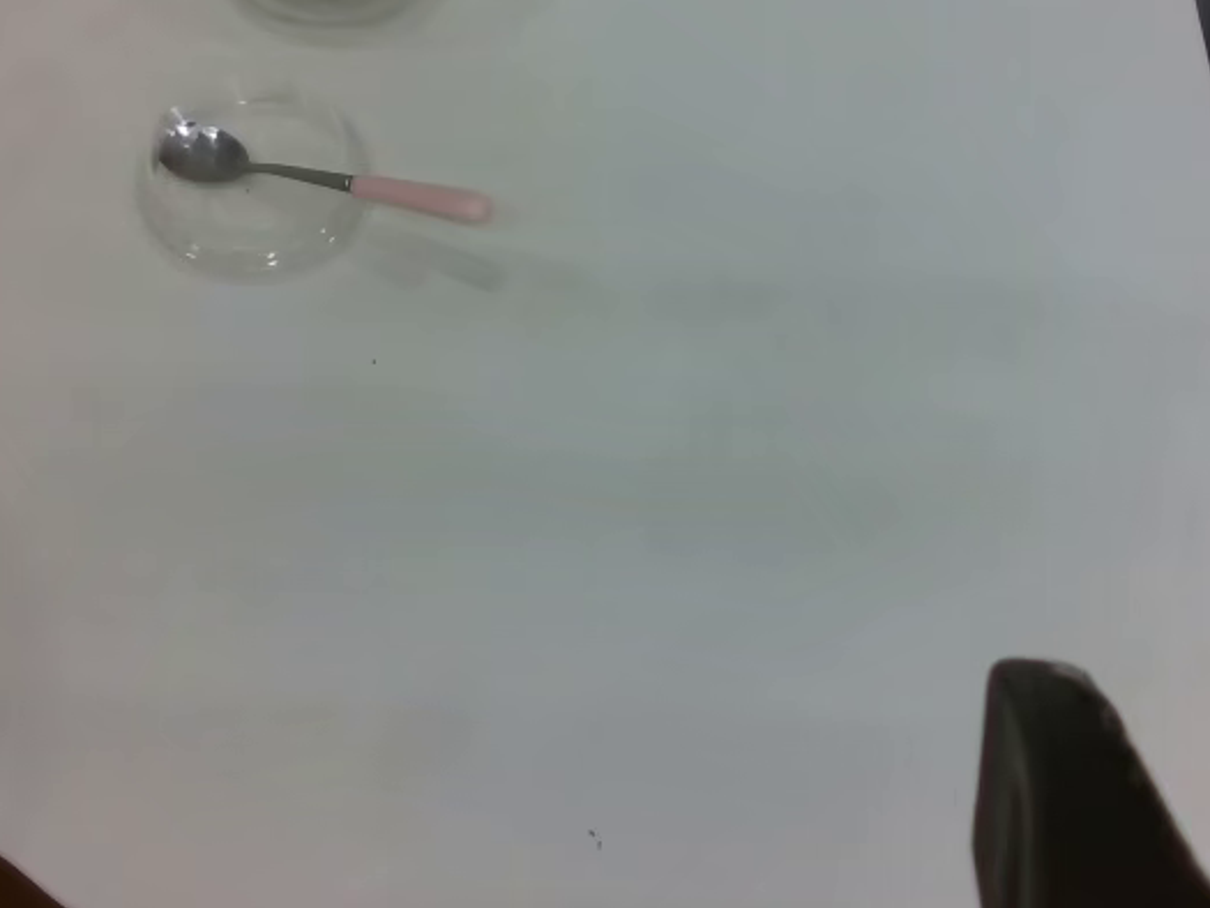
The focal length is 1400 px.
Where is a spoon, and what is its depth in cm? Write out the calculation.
Pixel: (206, 155)
Edges: (157, 143), (488, 219)
Size in the image = √((488 - 157)² + (219 - 143)²) = 340 px
True size ≈ 13.3 cm
Depth = focal length × true size / size in the image = 1400 × 13.3 / 340 = 54.8 cm
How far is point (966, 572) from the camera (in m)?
0.49
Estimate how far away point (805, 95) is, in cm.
58.8
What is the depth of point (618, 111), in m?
0.58
